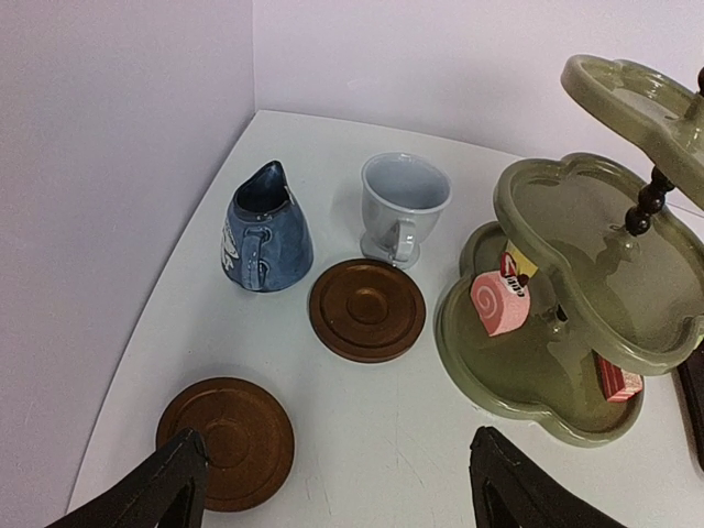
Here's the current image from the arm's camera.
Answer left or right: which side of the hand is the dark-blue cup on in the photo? left
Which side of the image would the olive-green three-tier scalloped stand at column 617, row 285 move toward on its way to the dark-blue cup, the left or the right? left
